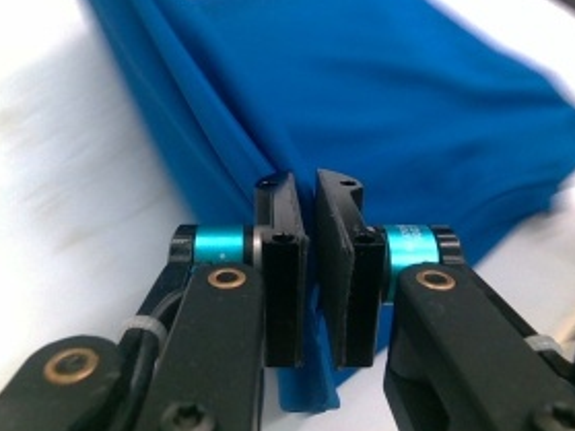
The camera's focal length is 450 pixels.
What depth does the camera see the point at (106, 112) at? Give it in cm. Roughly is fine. 21 cm
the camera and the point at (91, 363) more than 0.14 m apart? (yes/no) no
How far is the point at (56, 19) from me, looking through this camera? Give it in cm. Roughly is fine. 23 cm
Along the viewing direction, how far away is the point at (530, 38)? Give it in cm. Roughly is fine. 37 cm
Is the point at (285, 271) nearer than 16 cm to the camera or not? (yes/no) yes
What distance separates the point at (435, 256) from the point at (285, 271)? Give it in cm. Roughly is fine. 3 cm
